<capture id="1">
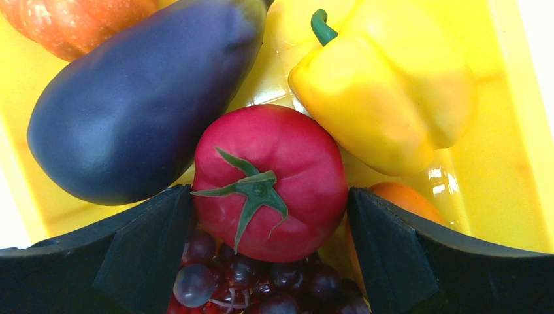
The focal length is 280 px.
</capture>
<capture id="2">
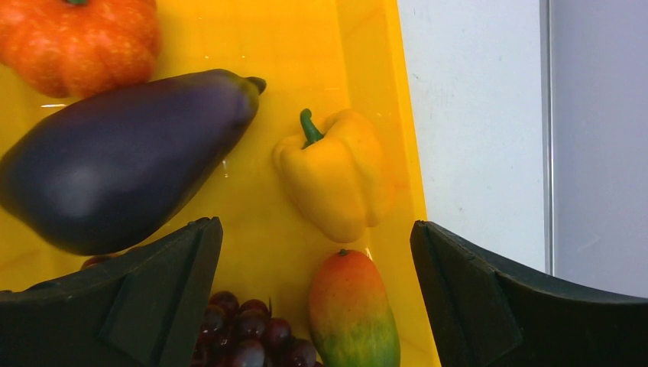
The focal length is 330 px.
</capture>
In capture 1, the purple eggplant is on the left.
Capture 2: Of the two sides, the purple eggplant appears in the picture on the left.
